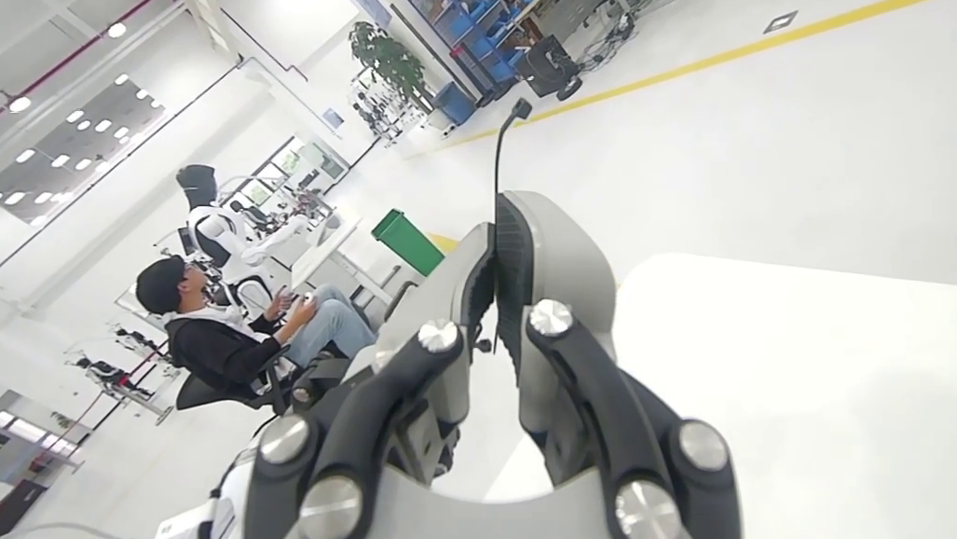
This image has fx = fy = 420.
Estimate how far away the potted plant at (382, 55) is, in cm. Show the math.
Physical size: about 118.2 cm
Opposite edges: (351, 30), (426, 91)
Size in the image = sqrt((426 - 351)^2 + (91 - 30)^2) = 97 px
Depth = focal length * physical size / size in the image = 420 * 118.2 / 97 = 511.8 cm
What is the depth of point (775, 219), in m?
1.297
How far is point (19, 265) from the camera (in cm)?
498.8
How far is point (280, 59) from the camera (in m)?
6.091
